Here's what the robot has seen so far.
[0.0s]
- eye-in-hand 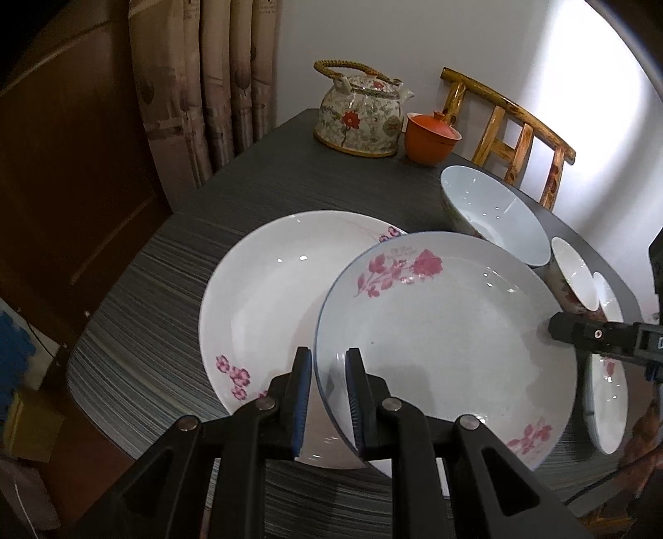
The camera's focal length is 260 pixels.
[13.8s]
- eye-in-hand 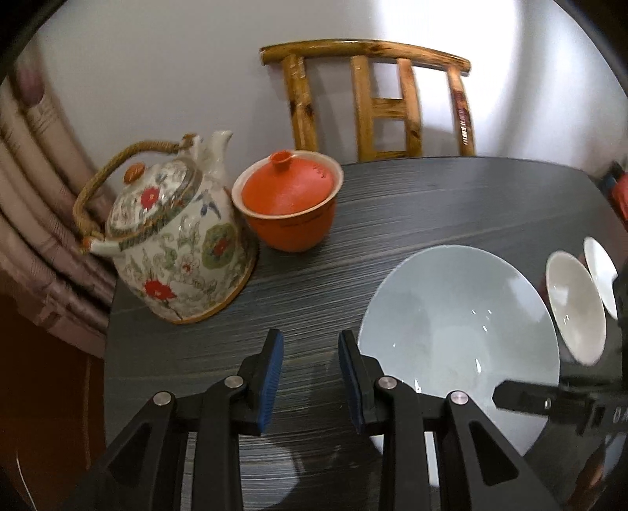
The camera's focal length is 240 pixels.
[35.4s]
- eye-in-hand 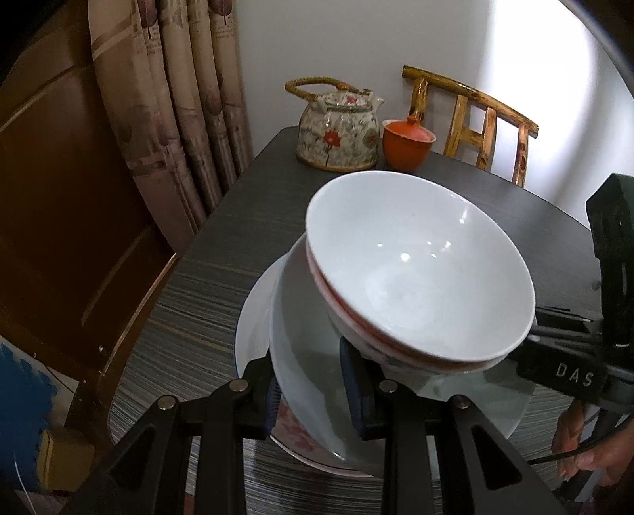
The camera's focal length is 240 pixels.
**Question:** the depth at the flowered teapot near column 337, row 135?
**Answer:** 28.9 cm

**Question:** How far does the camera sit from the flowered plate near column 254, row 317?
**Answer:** 14.2 cm

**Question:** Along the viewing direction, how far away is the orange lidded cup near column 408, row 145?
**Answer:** 29.5 cm

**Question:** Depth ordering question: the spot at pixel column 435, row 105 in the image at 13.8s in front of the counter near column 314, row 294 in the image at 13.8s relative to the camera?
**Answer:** no

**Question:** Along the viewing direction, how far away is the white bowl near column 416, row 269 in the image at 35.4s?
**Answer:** 13.1 cm

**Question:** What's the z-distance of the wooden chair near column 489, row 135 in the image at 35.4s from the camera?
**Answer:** 41.4 cm

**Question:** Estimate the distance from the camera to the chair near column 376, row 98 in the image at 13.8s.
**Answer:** 32.4 cm

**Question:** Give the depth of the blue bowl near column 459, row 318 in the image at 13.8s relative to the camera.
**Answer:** 15.0 cm

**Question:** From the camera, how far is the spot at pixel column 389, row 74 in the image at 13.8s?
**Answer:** 31.0 cm

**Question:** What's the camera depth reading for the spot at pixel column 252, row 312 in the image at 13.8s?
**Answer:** 19.3 cm

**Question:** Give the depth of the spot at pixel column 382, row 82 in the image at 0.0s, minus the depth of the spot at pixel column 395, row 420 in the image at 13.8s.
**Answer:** 20.4 cm

